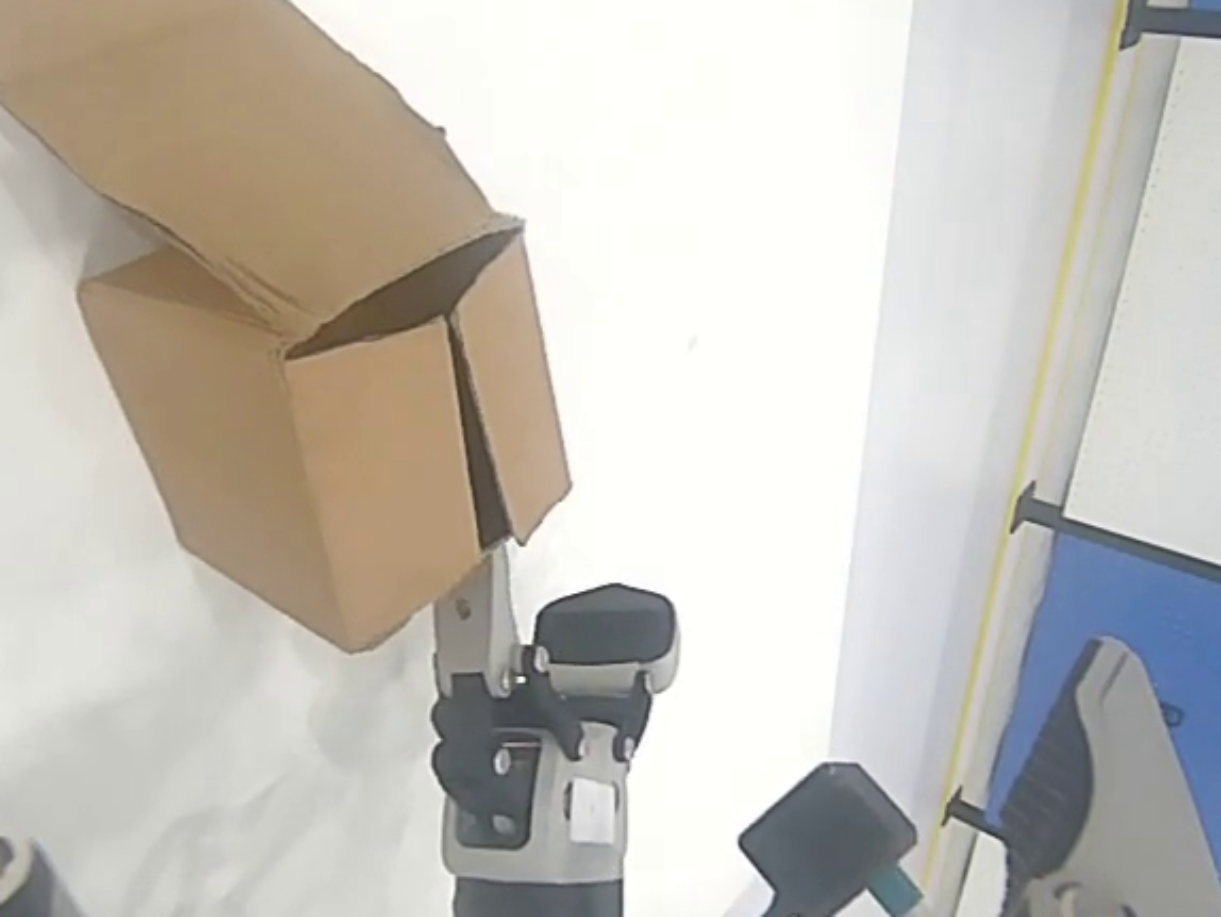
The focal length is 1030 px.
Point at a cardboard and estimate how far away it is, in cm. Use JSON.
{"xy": [326, 367], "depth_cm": 21.1}
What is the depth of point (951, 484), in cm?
286.9
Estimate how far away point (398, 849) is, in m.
0.43
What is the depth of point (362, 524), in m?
0.24
